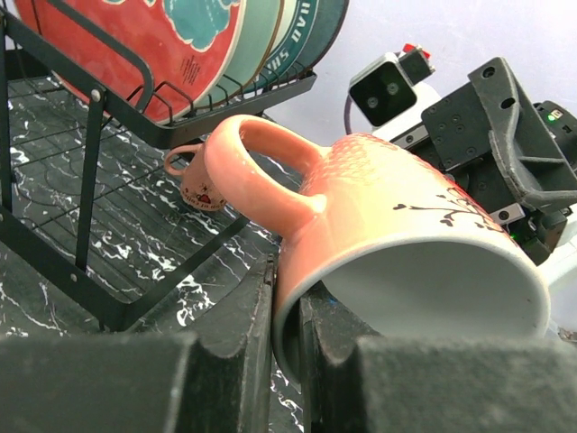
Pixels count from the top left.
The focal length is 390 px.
### Which one is less deep in the scene, pixel x=173, y=79 or pixel x=8, y=233?
pixel x=173, y=79

### Range to pixel x=213, y=407? Measure in centimeters.
4

### Does pixel x=334, y=80 appear deeper in the image than pixel x=407, y=362? Reply YES or NO.
YES

### In this picture, how far from the camera is pixel x=337, y=125? Measure in centimeters.
87

### Taking 50 centimetres as the threshold, is pixel x=326, y=92 beyond it from the camera? Reply YES or NO.
YES

### Measure pixel x=8, y=233 to pixel x=213, y=407, straight line. Measure in centimeters.
45

